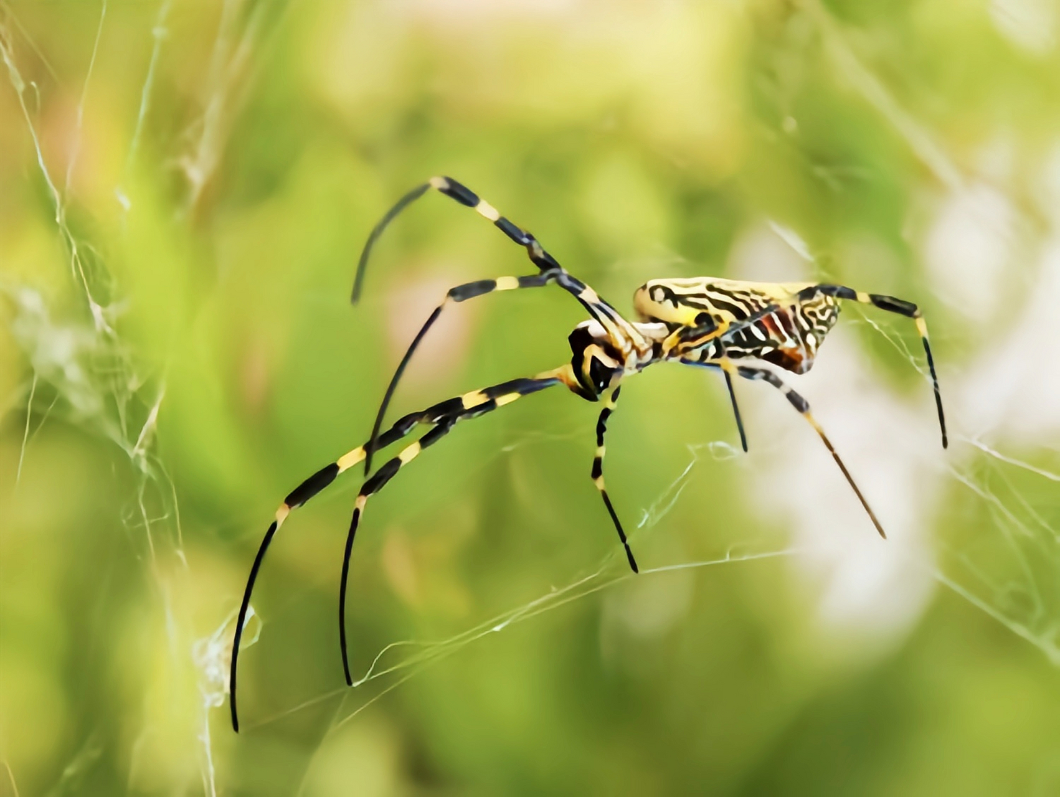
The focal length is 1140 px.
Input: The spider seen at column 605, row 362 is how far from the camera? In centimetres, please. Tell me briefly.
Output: About 9.4 cm from the camera.
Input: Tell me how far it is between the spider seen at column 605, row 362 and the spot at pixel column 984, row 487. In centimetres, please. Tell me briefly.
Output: About 3.7 cm, straight-line.
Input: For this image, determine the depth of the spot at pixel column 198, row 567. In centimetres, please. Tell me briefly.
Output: Somewhere near 10.6 cm.
